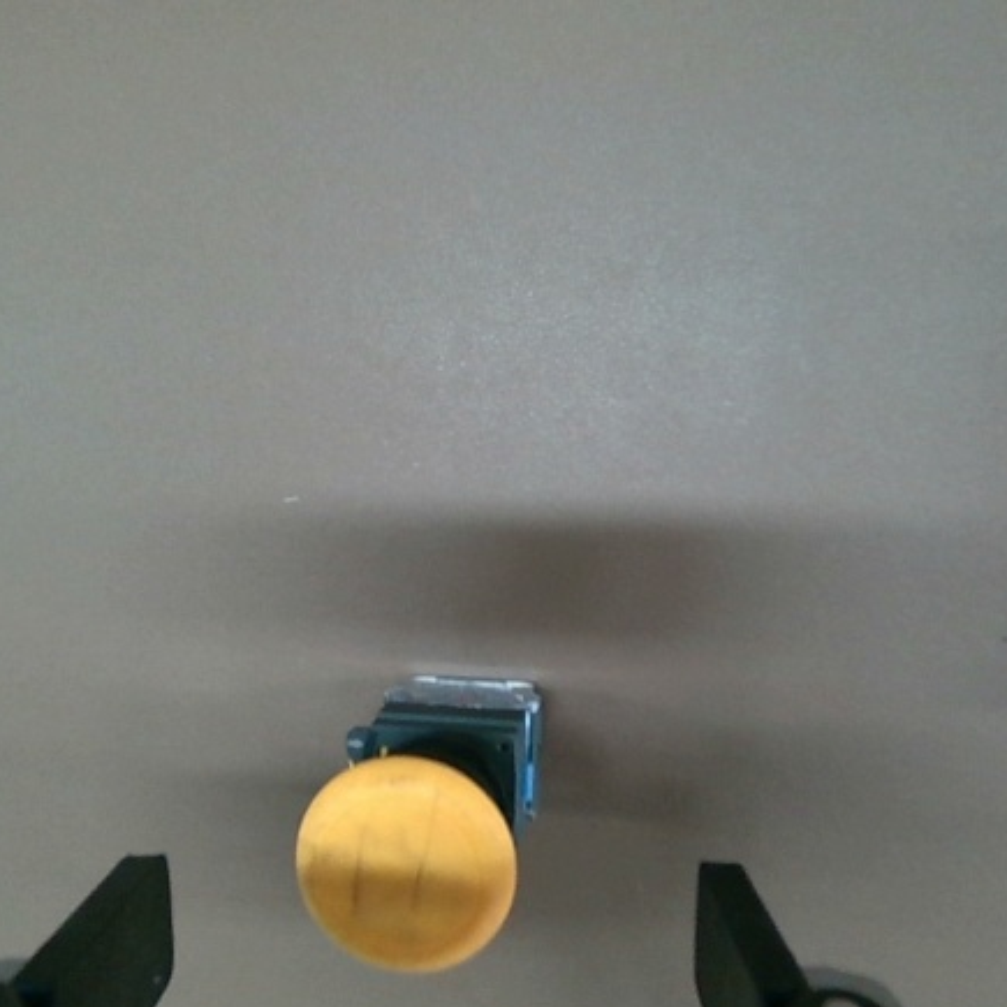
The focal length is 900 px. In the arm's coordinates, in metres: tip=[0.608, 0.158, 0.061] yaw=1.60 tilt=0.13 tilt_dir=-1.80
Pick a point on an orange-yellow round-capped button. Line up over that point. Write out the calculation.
Orange-yellow round-capped button: at (406, 850)
Going straight down, the gripper lands at: (442, 885)
Offset right in the picture ≈ -0.005 m
Offset up in the picture ≈ 0.011 m
Picture right, in the arm's axes = (cos(yaw), sin(yaw)) = (cos(1.60), sin(1.60)) = (-0.029, 1.000)
Picture up, in the arm's axes = (-sin(yaw), cos(yaw)) = (-1.000, -0.029)
Move = offset right * picture right + offset up * picture up = -0.005 * (-0.029, 1.000) + 0.011 * (-1.000, -0.029) = (-0.011, -0.005) m
Goal = tip + move = (0.608, 0.158) + (-0.011, -0.005) = (0.597, 0.153) m
Distance to move = sqrt((-0.011)^2 + (-0.005)^2) = 0.012 m
Lined up before moving (within 0.02 m)? 0.012 < 0.02, so yes
